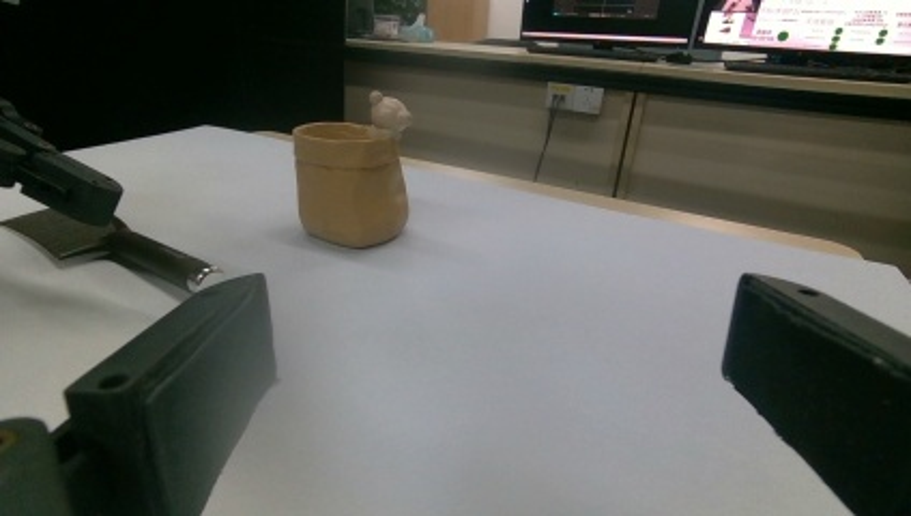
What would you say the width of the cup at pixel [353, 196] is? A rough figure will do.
Around 0.08 m.
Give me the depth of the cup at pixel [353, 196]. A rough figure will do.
Around 0.32 m.
